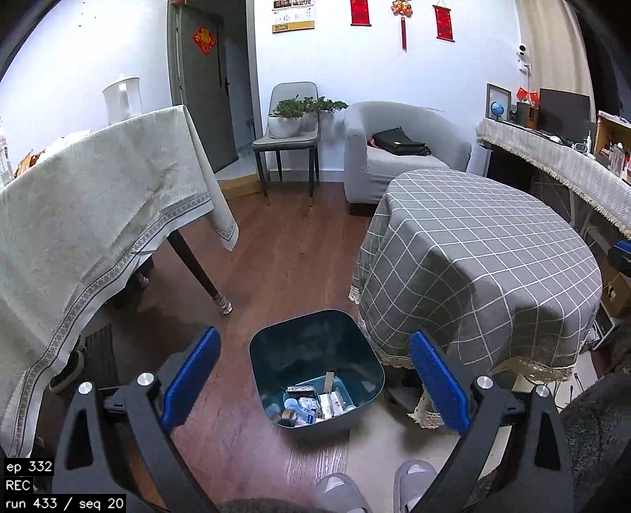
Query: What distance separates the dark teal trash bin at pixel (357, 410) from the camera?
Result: 34.3 cm
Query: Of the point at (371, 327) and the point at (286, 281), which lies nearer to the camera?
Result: The point at (371, 327)
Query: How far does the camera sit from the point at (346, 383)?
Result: 61.9 cm
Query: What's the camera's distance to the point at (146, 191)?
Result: 39.5 cm
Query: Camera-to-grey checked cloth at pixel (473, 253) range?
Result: 25.8 cm
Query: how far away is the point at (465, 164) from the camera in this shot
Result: 104.7 cm
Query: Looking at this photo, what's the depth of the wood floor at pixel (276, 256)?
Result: 114.5 cm
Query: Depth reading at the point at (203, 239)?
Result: 130.9 cm
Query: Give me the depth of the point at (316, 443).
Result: 50.4 cm
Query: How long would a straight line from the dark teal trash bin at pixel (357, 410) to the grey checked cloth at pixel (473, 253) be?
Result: 30.0 cm
